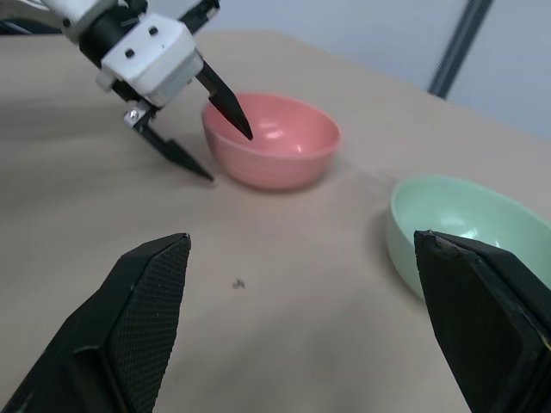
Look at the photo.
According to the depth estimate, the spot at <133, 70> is 21.8 cm from the camera.
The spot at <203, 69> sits 26.3 cm from the camera.
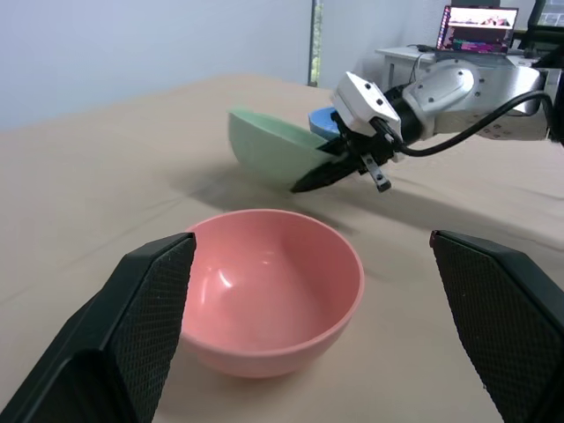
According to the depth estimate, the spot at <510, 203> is 41.3 cm from the camera.
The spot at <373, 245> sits 33.3 cm from the camera.
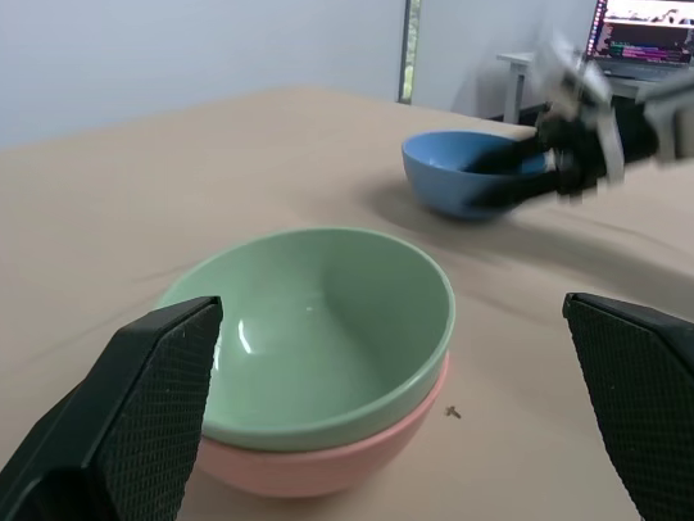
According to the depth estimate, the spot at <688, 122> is 35.6 cm from the camera.
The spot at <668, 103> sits 36.3 cm from the camera.
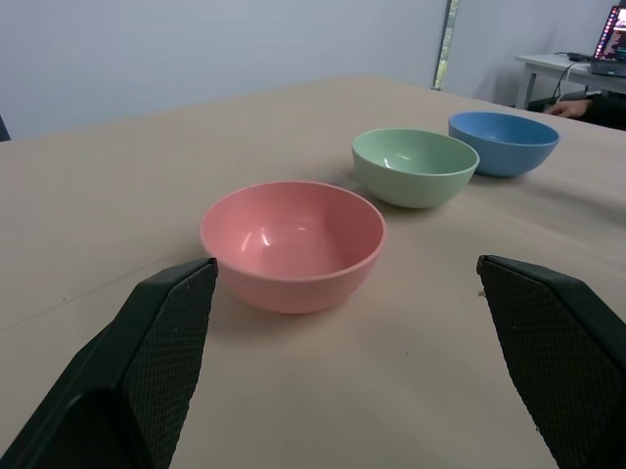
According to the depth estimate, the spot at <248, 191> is 31.7 cm from the camera.
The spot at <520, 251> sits 35.1 cm from the camera.
